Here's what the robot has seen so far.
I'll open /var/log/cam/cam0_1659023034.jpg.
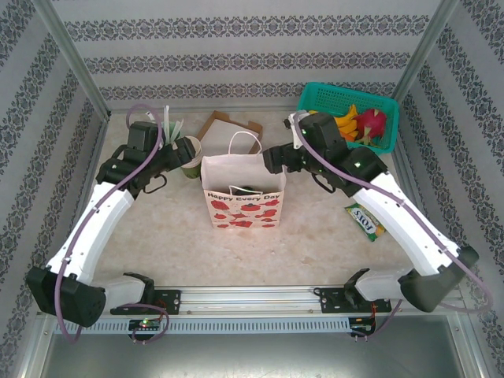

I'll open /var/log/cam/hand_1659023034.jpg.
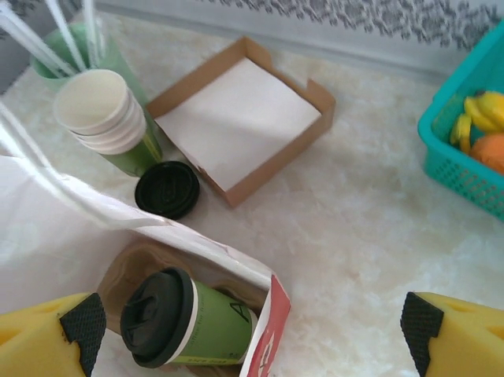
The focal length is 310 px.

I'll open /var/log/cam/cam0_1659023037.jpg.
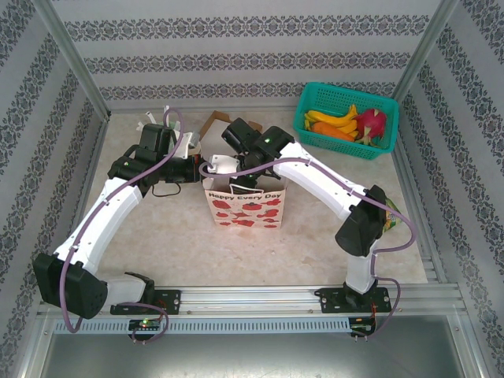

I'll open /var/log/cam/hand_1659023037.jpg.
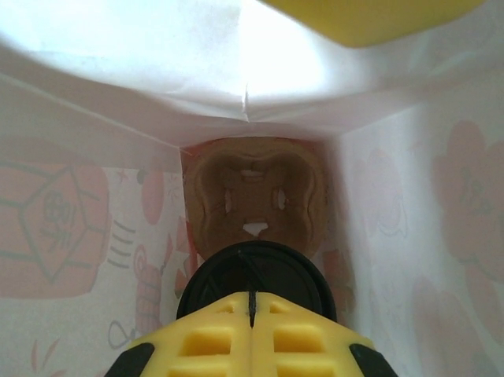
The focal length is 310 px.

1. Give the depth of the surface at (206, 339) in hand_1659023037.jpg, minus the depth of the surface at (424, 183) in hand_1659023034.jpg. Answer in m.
-0.358 m.
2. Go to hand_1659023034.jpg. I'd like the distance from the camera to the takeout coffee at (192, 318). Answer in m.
Roughly 0.261 m.
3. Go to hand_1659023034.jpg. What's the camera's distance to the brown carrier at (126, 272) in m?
Roughly 0.381 m.
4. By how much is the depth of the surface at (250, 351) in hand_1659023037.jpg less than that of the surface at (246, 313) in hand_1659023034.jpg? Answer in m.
0.277 m.
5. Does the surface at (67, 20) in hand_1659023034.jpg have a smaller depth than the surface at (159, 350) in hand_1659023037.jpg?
No.
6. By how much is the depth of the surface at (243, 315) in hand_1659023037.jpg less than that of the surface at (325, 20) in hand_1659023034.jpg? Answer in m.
0.454 m.
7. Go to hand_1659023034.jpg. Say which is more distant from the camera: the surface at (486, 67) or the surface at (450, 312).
The surface at (486, 67).
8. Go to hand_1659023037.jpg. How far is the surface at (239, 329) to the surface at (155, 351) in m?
Roughly 0.018 m.
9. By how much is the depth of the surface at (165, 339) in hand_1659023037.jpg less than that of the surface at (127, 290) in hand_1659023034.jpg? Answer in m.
0.312 m.
